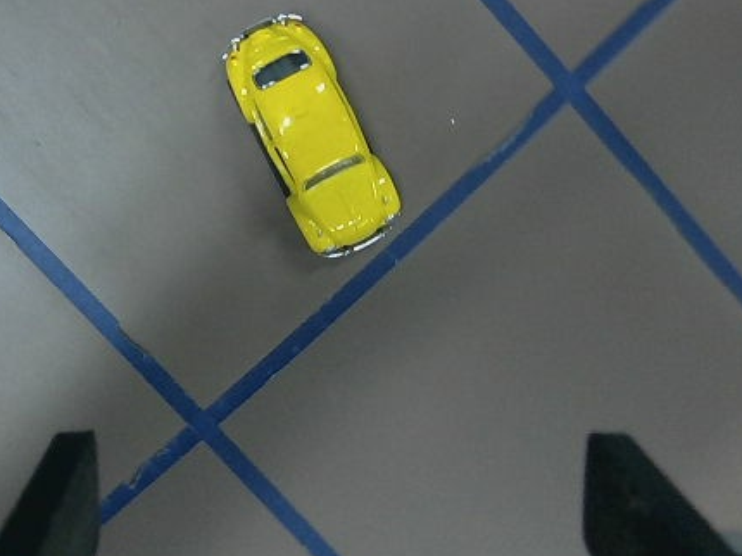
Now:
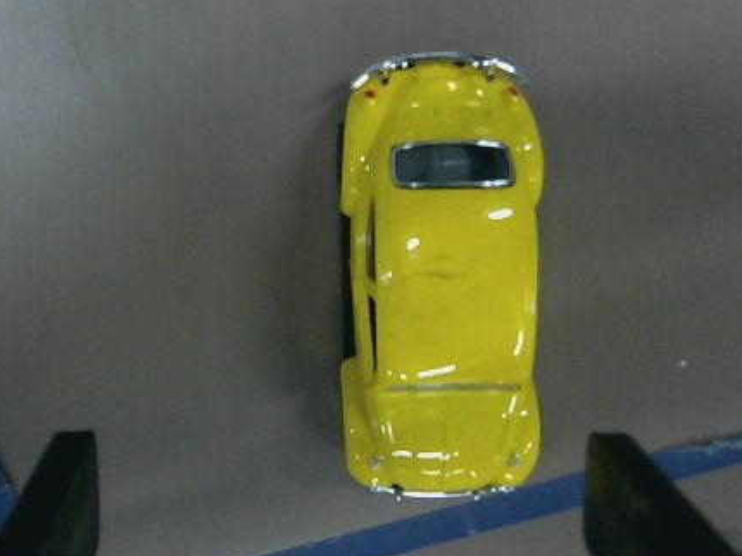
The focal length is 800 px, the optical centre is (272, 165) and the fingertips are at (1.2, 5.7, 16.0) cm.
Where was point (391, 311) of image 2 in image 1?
[286, 147]
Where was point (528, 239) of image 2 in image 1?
[331, 83]
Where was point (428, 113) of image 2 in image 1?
[262, 51]
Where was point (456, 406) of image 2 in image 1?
[341, 183]
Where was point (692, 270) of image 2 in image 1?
[434, 73]
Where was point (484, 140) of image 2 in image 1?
[293, 51]
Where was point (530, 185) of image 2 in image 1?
[325, 64]
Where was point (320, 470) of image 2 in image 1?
[304, 264]
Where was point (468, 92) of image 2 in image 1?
[277, 34]
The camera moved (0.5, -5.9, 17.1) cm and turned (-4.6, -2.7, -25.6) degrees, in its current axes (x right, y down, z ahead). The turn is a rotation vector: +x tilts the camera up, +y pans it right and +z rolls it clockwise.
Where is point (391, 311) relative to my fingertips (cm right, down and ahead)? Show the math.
Same point in image 1: (286, 147)
Lens distortion: small
Corrected for the turn = (286, 147) rotated by (4.6, 2.7, 25.6) degrees = (343, 101)
Shift in y = 101 - 311 = -210 px
Pixels from centre = 101 - 165 = -64 px
Depth = (focal length * move down - pixels from centre * move ahead) / shift = (800 * (-5.9) - (-64) * 17.1) / (-210) = (-4720 - (-1094.4)) / (-210) = -3625.6 / (-210) = 17.3 cm
Right of the camera = (x - centre x) * depth / focal length = (391 - 272) * 17.3 / 800 = 2.6 cm
Down from the camera = (y - centre y) * depth / focal length = (311 - 165) * 17.3 / 800 = 3.2 cm
From the fingertips = (right, down, depth) - fingertips = (2.6, 3.2, 17.3) - (1.2, 5.7, 16.0) = (1.4, -2.5, 1.3) cm
Would the fingertips close on that exact spot? no
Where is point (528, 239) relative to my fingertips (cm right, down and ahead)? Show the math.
Same point in image 1: (331, 83)
Lens distortion: small
Corrected for the turn = (331, 83) rotated by (4.6, 2.7, 25.6) degrees = (413, 62)
Shift in y = 62 - 239 = -177 px
Pixels from centre = 62 - 165 = -103 px
Depth = (focal length * move down - pixels from centre * move ahead) / shift = (800 * (-5.9) - (-103) * 17.1) / (-177) = (-4720 - (-1761.3)) / (-177) = -2958.7 / (-177) = 16.7 cm
Right of the camera = (x - centre x) * depth / focal length = (528 - 272) * 16.7 / 800 = 5.3 cm
Down from the camera = (y - centre y) * depth / focal length = (239 - 165) * 16.7 / 800 = 1.5 cm
From the fingertips = (right, down, depth) - fingertips = (5.3, 1.5, 16.7) - (1.2, 5.7, 16.0) = (4.1, -4.2, 0.7) cm
Would the fingertips close on that exact spot? no
